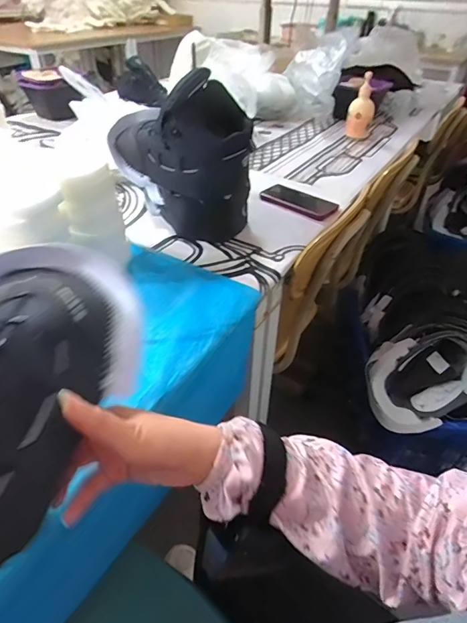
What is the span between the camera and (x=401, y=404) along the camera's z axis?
0.897 m

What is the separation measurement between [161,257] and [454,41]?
144.3 centimetres

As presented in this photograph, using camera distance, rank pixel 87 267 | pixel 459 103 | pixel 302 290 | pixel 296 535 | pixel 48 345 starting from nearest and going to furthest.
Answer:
pixel 48 345 < pixel 296 535 < pixel 87 267 < pixel 302 290 < pixel 459 103

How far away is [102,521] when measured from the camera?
518 millimetres

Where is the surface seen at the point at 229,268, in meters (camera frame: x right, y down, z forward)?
(-0.006, -0.074, 0.701)

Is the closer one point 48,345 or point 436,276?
point 48,345

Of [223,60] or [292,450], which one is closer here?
[292,450]

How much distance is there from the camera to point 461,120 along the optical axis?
115.9 centimetres

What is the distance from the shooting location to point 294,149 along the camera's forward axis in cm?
110.4

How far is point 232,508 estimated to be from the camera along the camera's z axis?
30.7 cm

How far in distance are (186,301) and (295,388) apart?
818 millimetres

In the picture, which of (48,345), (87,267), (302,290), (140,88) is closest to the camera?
(48,345)

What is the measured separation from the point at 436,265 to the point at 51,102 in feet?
4.099

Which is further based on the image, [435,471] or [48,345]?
[435,471]

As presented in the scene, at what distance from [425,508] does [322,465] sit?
8.3cm

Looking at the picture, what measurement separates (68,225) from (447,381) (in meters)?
0.847

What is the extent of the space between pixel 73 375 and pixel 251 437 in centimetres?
14.5

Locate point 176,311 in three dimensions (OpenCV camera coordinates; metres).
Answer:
(-0.086, 0.001, 0.615)

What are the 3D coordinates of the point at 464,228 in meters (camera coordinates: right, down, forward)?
(0.747, -0.269, 1.306)

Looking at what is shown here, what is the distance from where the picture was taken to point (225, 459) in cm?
31.3

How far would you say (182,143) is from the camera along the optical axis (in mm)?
607

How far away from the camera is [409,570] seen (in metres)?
0.313

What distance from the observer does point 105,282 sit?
36.3 centimetres
